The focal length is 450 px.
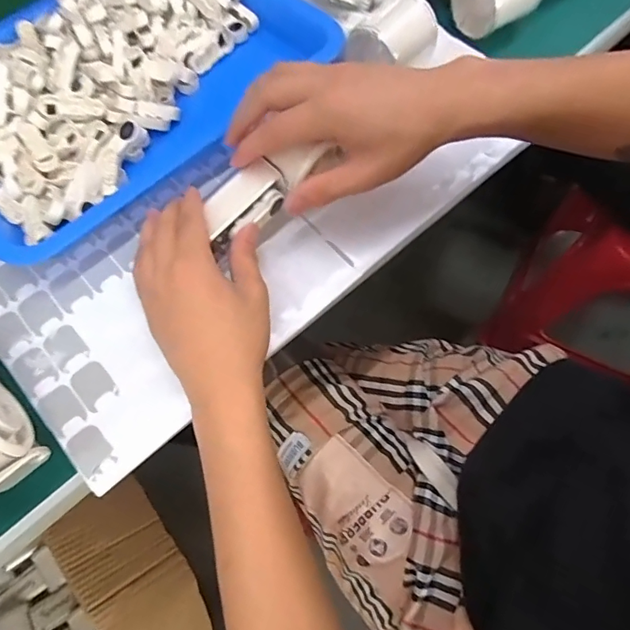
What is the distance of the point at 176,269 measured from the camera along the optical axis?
0.270m

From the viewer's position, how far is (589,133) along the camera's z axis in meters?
0.320

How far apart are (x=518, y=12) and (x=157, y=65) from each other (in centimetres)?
33.1

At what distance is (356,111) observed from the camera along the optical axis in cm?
28.8

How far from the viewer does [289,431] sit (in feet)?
1.466

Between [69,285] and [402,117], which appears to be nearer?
[402,117]

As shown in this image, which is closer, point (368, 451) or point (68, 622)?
point (368, 451)

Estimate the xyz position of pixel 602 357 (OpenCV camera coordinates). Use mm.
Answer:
(695, 107, 1165)

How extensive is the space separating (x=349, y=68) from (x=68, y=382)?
282mm

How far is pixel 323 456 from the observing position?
432mm

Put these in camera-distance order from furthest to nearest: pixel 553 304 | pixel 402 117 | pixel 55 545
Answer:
pixel 553 304 → pixel 55 545 → pixel 402 117

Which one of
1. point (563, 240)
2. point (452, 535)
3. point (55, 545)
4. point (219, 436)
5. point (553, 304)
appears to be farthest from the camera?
point (563, 240)

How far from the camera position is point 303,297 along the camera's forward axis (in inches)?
13.19

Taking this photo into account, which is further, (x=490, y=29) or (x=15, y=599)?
(x=15, y=599)

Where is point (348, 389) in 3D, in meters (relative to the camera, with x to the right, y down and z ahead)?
(0.034, 0.078, 0.466)

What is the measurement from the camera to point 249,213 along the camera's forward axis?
323 millimetres

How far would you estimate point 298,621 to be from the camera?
0.687 ft

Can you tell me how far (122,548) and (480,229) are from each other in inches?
44.98

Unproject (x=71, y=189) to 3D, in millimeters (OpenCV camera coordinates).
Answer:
(-187, -96, 333)

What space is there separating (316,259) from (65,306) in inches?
7.53

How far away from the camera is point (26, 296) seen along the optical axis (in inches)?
12.65

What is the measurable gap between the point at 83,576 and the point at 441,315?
0.930 metres

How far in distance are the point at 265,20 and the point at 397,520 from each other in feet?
1.582
